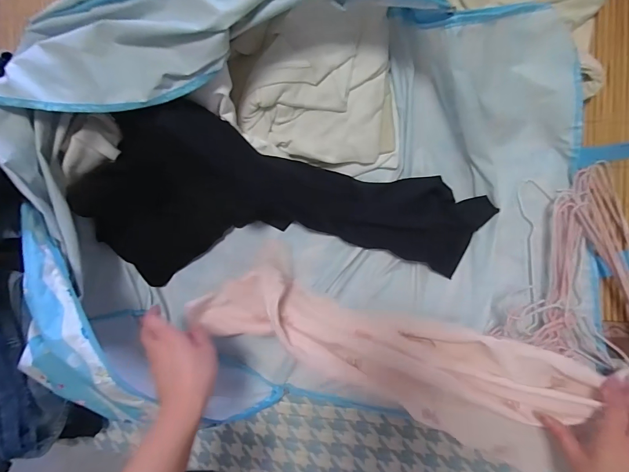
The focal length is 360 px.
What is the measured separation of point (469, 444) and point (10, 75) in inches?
30.26

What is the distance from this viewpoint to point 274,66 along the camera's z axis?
18.47 inches

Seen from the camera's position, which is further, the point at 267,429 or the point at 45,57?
the point at 267,429

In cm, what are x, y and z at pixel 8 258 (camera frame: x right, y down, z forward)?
(-42.1, 3.1, 49.9)

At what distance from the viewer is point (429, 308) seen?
1.835 ft

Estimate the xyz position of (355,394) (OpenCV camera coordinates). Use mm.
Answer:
(63, 246, 560)

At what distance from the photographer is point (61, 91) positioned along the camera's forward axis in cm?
40.3

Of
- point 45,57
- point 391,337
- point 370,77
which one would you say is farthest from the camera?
point 391,337

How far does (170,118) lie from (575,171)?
0.576 m

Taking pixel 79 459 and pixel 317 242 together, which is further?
pixel 79 459

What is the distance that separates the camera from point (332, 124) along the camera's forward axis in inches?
19.78

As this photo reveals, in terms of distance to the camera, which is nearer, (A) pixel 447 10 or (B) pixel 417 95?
(A) pixel 447 10

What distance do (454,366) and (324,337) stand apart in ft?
0.646

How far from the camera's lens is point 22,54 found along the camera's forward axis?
15.90 inches

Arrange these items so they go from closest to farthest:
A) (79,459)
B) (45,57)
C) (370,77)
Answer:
(45,57)
(370,77)
(79,459)

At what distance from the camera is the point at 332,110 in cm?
49.4

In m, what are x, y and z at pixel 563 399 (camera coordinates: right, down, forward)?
(0.332, 0.218, 0.482)

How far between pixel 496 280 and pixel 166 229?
519 millimetres

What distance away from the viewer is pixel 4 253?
0.496 m

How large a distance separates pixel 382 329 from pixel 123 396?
0.346 metres

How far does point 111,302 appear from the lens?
55.5cm

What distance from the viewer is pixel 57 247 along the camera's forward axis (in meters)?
0.457

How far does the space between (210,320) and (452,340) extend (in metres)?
0.346
